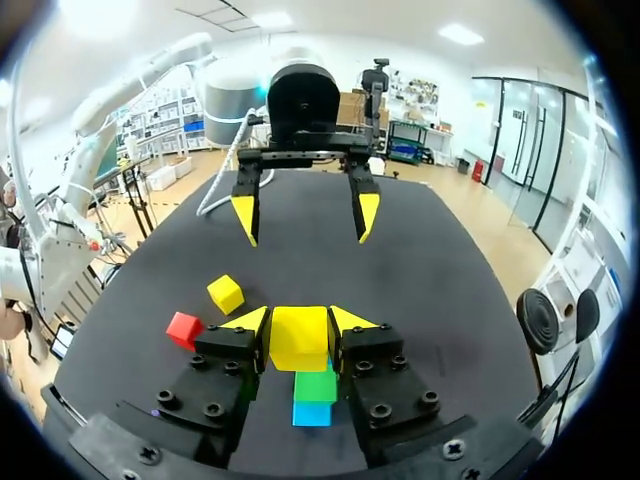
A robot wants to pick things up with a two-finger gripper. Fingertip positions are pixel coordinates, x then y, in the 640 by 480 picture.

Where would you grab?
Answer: [[201, 300], [253, 291]]

